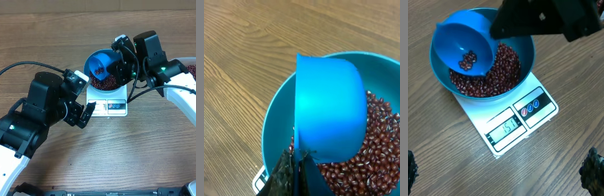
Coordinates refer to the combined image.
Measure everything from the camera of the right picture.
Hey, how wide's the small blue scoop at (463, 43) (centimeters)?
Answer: around 7.9 cm
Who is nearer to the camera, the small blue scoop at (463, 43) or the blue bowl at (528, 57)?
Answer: the small blue scoop
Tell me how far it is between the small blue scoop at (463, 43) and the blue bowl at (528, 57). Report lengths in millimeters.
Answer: around 114 mm
